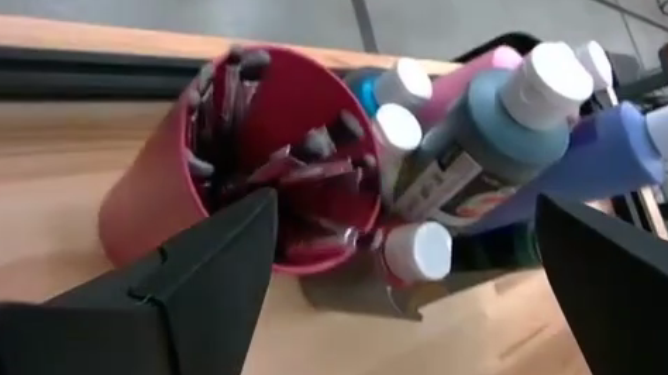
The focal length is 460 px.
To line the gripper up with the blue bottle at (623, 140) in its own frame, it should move 13.0 centimeters right and 3.0 centimeters down.
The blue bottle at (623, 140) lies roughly 18.9 centimeters from the fingertips.
